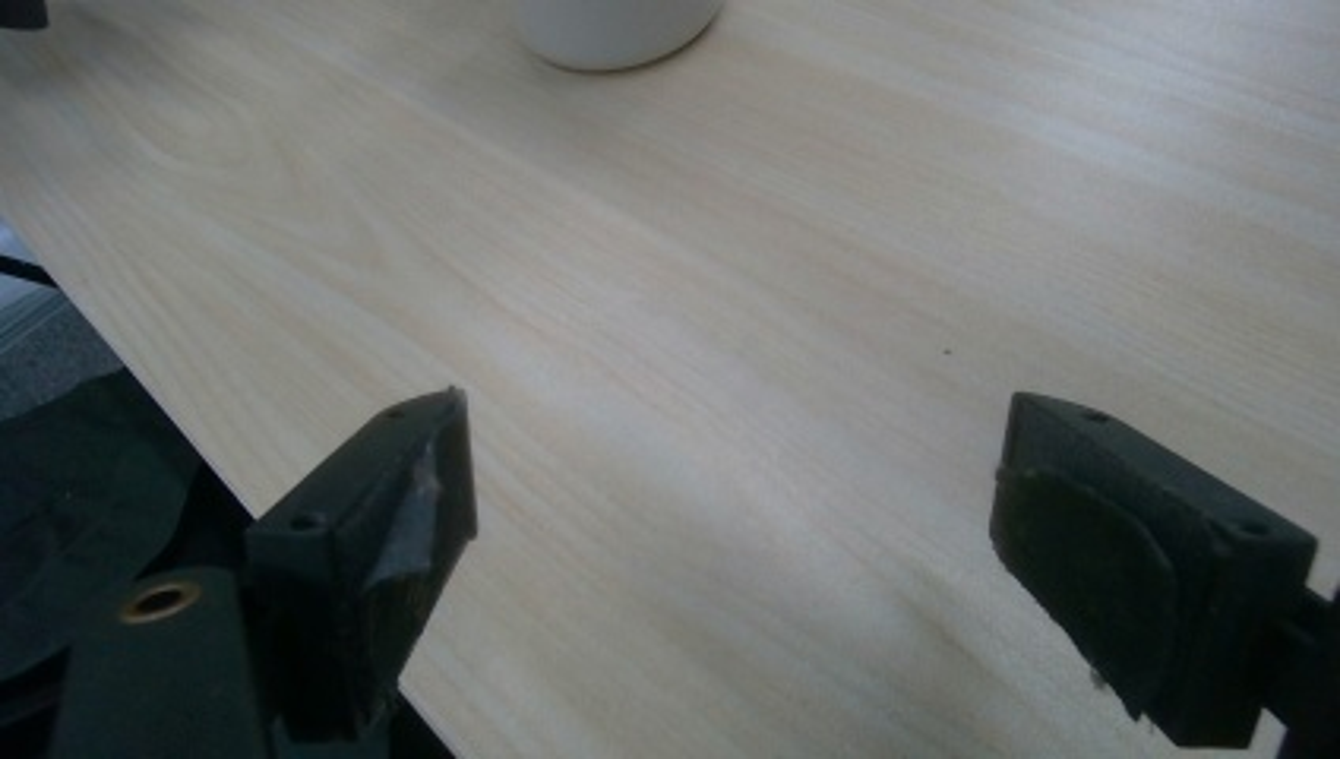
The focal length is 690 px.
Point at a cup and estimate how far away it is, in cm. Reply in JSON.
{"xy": [592, 36], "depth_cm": 20.3}
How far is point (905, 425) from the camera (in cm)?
14.3
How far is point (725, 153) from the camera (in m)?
0.19
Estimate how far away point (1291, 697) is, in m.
0.06
